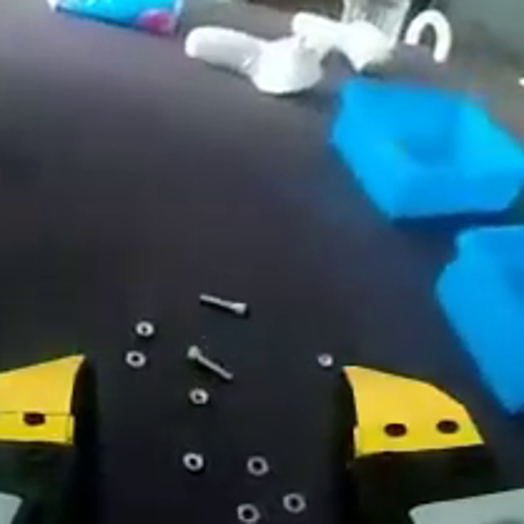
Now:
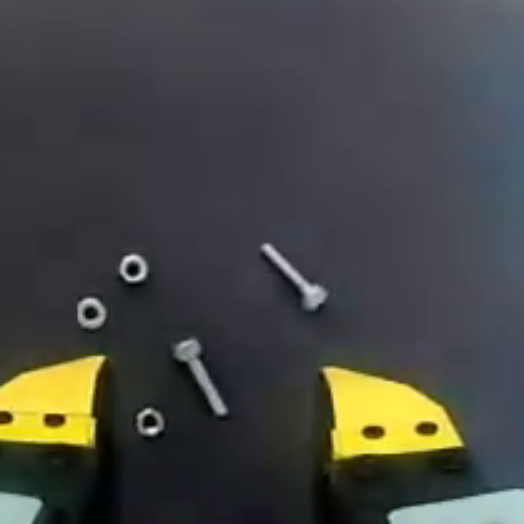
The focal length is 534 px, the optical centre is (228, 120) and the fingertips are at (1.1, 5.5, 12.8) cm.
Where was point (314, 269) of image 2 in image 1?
[231, 298]
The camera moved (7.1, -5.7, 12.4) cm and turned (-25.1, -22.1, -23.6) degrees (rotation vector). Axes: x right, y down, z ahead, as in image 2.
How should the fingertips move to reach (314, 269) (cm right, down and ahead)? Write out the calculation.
In image 1: (231, 298)
Lens distortion: small
With the camera's turn undone = (231, 298) rotated by (25.1, 22.1, 23.6) degrees = (414, 95)
Disparity in y = 95 − 269 = -174 px
Pixels from centre = 95 − 120 = -25 px
Depth = (focal length × move down − pixels from centre × move ahead) / disparity = (534 × (-5.7) − (-25) × 12.4) / (-174) = (-3043.8 − (-310)) / (-174) = -2733.8 / (-174) = 15.7 cm
Right of the camera ≈ 2.6 cm
Down from the camera ≈ 4.6 cm
Offset = (right, down, depth) − fingertips = (2.6, 4.6, 15.7) − (1.1, 5.5, 12.8) = (1.5, -0.9, 2.9) cm
Between the fingers? no
